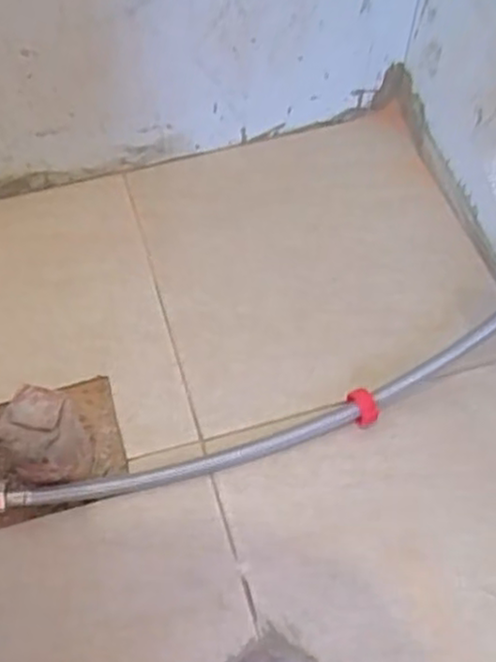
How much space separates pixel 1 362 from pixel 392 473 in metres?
0.328

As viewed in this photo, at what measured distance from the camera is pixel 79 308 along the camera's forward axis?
615 millimetres

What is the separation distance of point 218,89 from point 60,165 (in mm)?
165

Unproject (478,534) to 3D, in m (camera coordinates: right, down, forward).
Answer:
(0.160, 0.142, 0.505)

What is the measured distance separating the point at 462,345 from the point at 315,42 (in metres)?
0.303

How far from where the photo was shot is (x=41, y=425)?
1.592 ft

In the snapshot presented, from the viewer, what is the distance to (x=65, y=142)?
0.654 metres

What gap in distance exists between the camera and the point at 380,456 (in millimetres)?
540

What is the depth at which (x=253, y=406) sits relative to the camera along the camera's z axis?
0.562 metres

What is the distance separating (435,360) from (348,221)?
0.183 meters

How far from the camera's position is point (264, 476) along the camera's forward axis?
0.531m

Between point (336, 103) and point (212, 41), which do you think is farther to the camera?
point (336, 103)

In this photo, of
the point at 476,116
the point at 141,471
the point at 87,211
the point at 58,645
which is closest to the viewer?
the point at 58,645

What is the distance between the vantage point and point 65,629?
0.471 m

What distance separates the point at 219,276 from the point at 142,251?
0.252 ft

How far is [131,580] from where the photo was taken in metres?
0.488

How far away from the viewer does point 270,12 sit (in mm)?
608

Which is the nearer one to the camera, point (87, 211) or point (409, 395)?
point (409, 395)

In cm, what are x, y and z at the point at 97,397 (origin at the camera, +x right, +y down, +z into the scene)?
(-12.3, 5.4, 57.3)

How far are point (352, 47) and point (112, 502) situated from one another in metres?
0.447

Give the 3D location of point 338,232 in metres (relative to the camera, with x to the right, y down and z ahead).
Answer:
(0.082, -0.090, 0.661)

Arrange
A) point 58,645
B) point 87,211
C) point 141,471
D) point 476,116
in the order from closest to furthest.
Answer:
point 58,645
point 141,471
point 476,116
point 87,211

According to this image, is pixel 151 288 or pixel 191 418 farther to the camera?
pixel 151 288
